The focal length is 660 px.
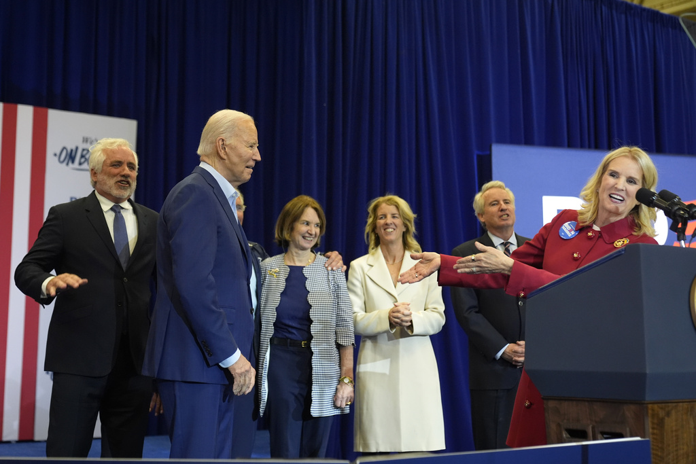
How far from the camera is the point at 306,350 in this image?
3055mm

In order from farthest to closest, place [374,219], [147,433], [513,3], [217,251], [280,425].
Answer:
[513,3], [147,433], [374,219], [280,425], [217,251]

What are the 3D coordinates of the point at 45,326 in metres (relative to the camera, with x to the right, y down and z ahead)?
(-1.99, 0.62, 4.34)

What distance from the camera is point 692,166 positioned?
538 centimetres

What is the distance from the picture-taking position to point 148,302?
8.88ft

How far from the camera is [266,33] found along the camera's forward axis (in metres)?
5.44

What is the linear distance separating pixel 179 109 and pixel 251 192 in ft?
2.83

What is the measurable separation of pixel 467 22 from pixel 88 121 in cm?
333

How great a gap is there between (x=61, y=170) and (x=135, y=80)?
1000 mm

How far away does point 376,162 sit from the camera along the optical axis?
5.38m

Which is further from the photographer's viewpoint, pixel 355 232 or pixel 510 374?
pixel 355 232

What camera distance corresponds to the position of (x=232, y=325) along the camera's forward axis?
2104 mm

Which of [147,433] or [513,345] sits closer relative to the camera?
[513,345]

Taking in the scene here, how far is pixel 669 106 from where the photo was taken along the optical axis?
662 centimetres

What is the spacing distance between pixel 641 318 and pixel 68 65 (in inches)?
184

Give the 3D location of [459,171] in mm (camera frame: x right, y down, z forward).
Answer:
(978, -529, 5785)

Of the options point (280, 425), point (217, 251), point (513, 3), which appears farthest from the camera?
point (513, 3)

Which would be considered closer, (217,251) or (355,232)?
(217,251)

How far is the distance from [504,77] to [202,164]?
4.33 meters

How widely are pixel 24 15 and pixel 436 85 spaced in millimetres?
3242

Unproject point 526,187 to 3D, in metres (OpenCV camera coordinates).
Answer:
(1.37, -0.34, 5.08)

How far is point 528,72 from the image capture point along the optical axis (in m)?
6.07

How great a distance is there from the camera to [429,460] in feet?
3.06
